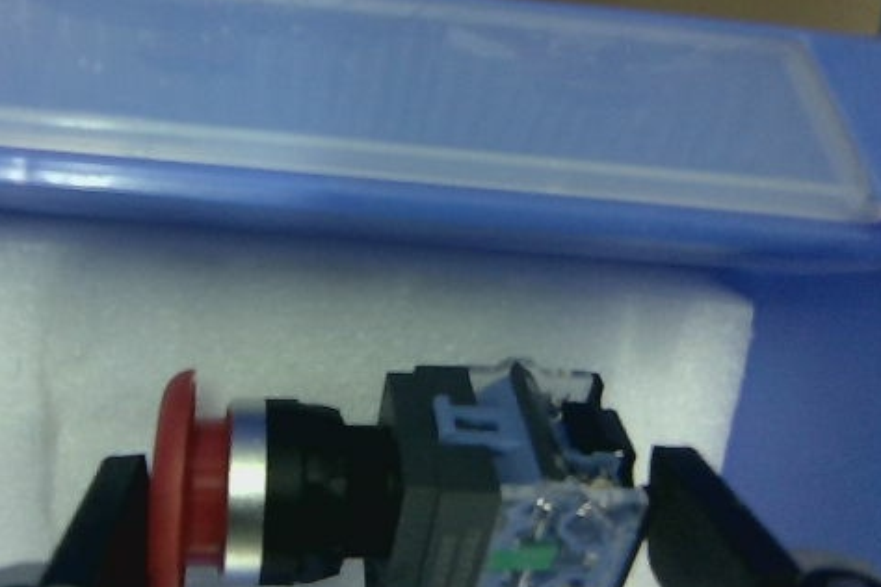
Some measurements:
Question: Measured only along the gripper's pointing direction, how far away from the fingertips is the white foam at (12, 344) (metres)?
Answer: roughly 0.008 m

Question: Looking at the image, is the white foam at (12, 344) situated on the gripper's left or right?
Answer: left

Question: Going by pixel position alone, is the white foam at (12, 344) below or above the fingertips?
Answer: above

